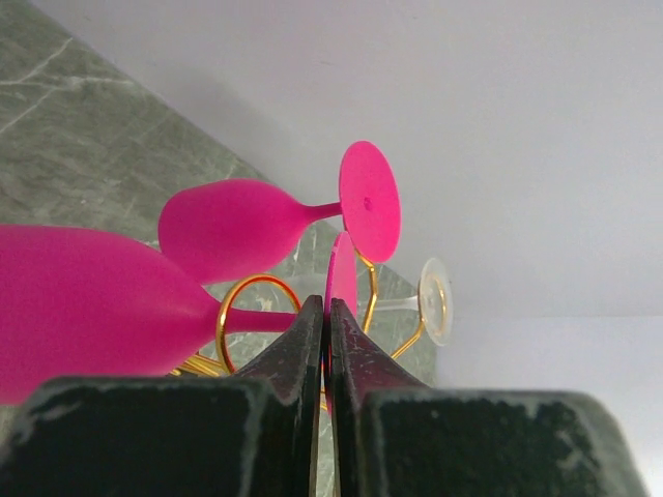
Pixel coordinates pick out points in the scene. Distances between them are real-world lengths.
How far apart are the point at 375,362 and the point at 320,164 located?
1.639 feet

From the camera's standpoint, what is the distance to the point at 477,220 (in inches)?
25.05

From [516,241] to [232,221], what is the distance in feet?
1.820

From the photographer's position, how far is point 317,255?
0.700 m

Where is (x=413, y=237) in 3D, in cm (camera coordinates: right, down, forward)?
(15.1, -2.5, 73.6)

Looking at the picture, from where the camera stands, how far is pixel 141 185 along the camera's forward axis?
449mm

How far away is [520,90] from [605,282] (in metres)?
0.559

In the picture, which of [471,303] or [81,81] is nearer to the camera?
[81,81]

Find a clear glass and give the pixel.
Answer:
[434,300]

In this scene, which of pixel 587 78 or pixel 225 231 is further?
pixel 587 78

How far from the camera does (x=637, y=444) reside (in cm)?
81.7

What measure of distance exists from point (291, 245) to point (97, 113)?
28.4 cm

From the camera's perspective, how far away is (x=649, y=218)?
54.9 cm

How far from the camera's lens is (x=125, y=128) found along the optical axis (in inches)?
17.37

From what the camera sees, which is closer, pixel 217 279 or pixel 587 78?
pixel 217 279

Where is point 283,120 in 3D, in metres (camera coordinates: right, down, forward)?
(-0.057, -0.158, 0.490)

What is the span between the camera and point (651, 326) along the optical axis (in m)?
0.874

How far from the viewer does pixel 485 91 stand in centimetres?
39.8
